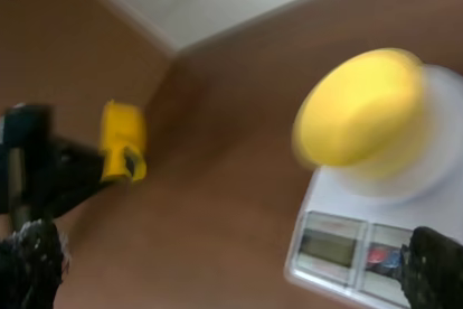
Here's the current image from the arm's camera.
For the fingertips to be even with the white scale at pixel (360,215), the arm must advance 0.179 m.
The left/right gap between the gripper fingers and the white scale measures 0.107 m to the right.
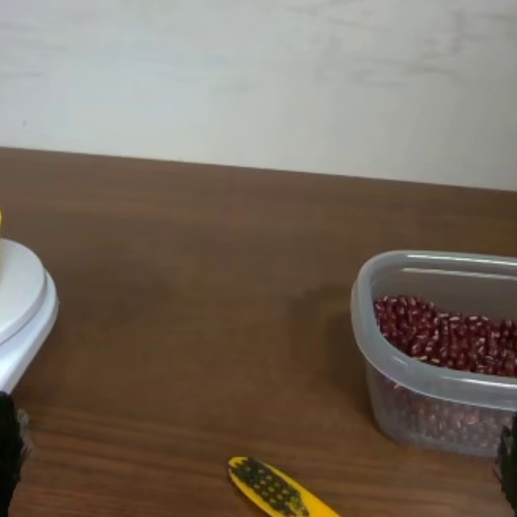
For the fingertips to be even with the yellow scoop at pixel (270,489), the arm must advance 0.106 m.
